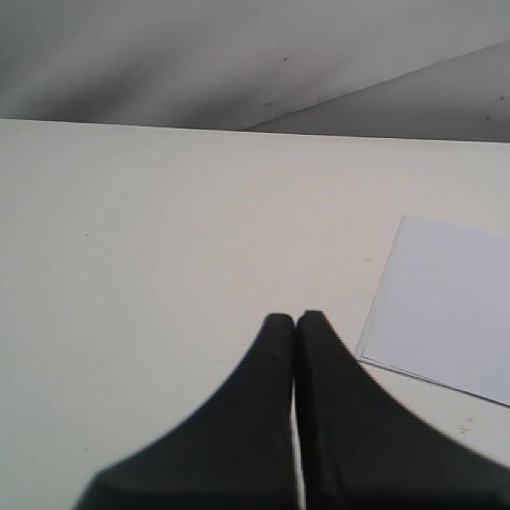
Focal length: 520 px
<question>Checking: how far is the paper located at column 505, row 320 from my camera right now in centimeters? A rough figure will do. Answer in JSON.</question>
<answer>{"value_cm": 42}</answer>
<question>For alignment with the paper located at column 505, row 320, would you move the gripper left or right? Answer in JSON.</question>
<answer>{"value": "right"}</answer>
